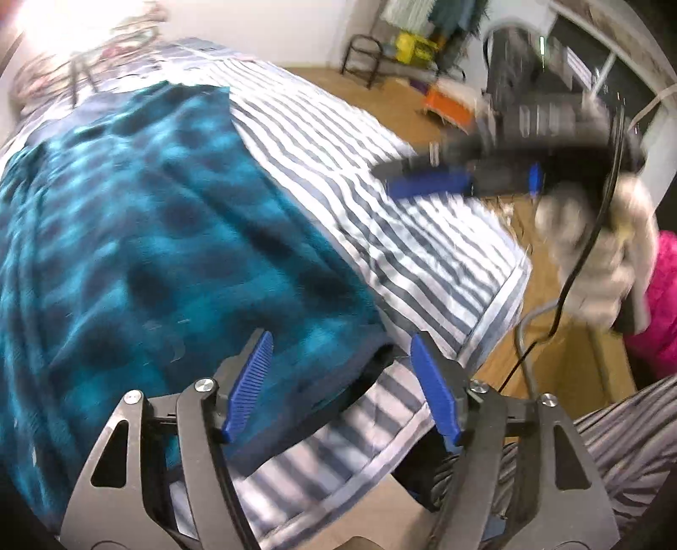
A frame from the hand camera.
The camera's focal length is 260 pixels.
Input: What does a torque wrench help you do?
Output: It helps you tighten a bolt or nut to a specific torque.
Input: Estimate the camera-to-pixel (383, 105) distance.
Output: 136.1 centimeters
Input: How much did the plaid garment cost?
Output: I can't tell its price from the photo.
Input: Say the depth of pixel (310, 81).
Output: 137.0 centimeters
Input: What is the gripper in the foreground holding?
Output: It isn't holding anything; its jaws are open and empty.
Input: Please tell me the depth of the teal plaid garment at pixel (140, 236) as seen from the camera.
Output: 16.6 centimeters
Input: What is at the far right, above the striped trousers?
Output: It's a gloved hand in a bright pink sleeve, holding a dark device with blue pads.
